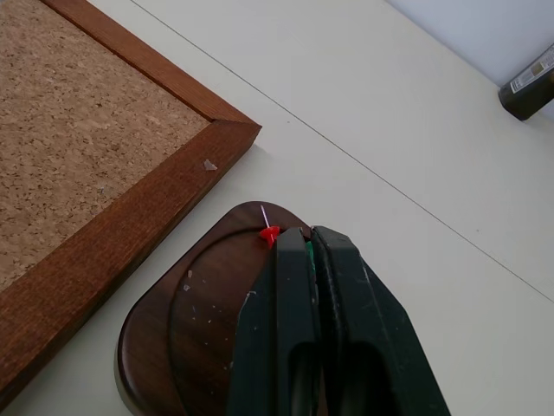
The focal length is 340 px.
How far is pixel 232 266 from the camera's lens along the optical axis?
141 mm

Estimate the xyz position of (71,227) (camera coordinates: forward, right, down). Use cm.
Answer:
(12.0, -7.2, 0.7)

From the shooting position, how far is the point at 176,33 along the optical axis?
0.786ft

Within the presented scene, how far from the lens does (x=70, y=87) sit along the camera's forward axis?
6.16 inches

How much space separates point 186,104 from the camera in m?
0.18

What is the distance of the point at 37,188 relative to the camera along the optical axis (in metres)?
0.12

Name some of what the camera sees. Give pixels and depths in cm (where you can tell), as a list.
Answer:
- green pin (311, 255)
- tray (202, 302): 12.7 cm
- red pin (269, 232)

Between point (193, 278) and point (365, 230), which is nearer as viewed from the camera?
point (193, 278)

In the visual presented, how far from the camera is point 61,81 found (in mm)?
156

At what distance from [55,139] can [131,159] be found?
29 mm

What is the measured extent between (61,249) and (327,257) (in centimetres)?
9.1

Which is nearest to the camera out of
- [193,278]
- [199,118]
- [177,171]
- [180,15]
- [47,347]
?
[47,347]

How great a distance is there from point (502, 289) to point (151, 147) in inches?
9.40

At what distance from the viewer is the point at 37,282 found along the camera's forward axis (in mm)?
104

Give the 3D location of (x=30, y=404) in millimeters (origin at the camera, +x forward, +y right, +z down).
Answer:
(99, -71, 57)

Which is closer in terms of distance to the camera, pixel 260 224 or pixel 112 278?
pixel 112 278

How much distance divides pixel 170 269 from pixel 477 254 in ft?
0.71

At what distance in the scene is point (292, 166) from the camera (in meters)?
0.21
